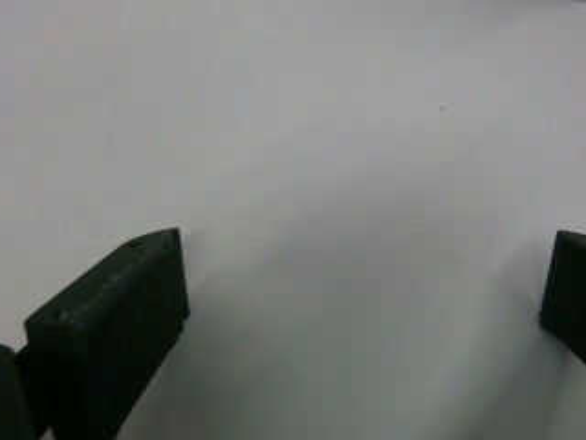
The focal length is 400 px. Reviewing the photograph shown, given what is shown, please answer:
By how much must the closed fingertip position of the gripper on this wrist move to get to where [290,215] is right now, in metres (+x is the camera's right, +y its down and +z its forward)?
(-0.021, -0.009, 0.003)

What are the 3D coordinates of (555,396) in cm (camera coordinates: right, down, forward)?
(6.3, 4.2, 8.9)

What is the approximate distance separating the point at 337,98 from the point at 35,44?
11.3cm

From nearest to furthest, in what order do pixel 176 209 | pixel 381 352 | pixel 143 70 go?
1. pixel 381 352
2. pixel 176 209
3. pixel 143 70

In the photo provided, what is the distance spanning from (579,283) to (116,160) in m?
0.128

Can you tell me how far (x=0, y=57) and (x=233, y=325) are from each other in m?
0.133

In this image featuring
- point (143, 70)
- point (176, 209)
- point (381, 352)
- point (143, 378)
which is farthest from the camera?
point (143, 70)

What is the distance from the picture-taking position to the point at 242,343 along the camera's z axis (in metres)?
0.101

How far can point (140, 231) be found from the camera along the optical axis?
0.116m

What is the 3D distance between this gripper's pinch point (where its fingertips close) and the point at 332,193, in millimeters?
18

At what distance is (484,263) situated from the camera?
10.4 cm

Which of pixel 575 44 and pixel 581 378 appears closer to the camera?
pixel 581 378

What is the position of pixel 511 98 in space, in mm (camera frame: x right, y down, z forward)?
(74, -41, 128)

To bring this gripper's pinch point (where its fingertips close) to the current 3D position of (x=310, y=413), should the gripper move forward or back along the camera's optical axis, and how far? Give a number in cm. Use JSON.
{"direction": "back", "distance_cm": 2.0}

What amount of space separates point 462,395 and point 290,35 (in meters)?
0.130

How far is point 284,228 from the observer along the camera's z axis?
0.372 feet

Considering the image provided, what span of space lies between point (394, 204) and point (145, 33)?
0.113m

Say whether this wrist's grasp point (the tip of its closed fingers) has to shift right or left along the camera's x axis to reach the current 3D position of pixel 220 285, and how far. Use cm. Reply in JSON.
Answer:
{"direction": "left", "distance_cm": 3.9}

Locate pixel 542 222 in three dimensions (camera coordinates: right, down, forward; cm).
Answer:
(7.2, 0.1, 10.8)

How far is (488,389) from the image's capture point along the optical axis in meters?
0.091

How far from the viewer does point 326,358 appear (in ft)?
0.318

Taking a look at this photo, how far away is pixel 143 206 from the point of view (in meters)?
0.120

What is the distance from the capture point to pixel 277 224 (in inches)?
4.50

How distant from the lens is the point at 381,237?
4.32 inches

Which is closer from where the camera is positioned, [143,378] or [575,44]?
[143,378]

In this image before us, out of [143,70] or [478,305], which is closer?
[478,305]

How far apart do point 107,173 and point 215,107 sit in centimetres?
3.9
